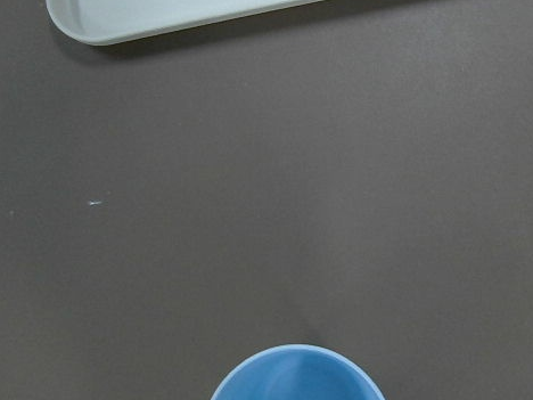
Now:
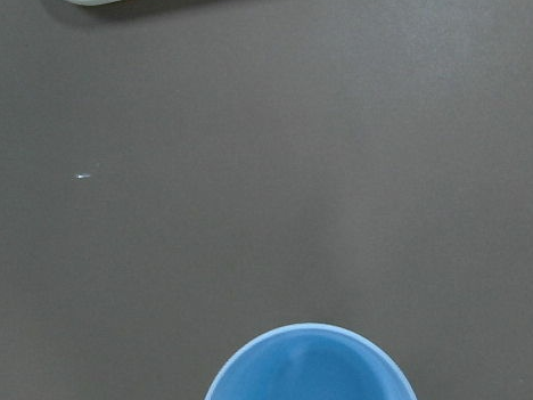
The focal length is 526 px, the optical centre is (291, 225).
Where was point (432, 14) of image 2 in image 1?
[413, 52]
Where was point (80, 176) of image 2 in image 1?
[92, 202]
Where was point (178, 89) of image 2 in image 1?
[181, 122]
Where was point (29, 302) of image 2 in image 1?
[46, 319]
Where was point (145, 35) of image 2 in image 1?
[150, 73]
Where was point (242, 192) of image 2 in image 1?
[240, 217]
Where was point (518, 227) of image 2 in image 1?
[492, 249]
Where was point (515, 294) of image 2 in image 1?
[489, 311]
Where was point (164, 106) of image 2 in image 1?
[168, 138]
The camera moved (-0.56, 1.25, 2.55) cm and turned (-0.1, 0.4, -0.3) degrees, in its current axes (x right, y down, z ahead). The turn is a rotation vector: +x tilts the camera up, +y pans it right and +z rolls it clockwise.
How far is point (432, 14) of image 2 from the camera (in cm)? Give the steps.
Match in image 1: (413, 52)
Lens distortion: small
Without the rotation = (413, 52) rotated by (0.1, -0.4, 0.3) degrees = (410, 52)
Shift in y = 52 - 14 = 38 px
Pixels from centre = 52 - 225 = -173 px
Depth = (focal length * move down - pixels from centre * move ahead) / shift = (526 * 1.25 - (-173) * 2.55) / 38 = (657.5 - (-441.15)) / 38 = 1098.65 / 38 = 28.9 cm
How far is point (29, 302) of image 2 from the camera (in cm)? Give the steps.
Match in image 1: (46, 319)
Lens distortion: small
Without the rotation = (46, 319) rotated by (0.1, -0.4, 0.3) degrees = (41, 317)
Shift in y = 317 - 302 = 15 px
Pixels from centre = 317 - 225 = 92 px
Depth = (focal length * move down - pixels from centre * move ahead) / shift = (526 * 1.25 - 92 * 2.55) / 15 = (657.5 - 234.6) / 15 = 422.9 / 15 = 28.2 cm
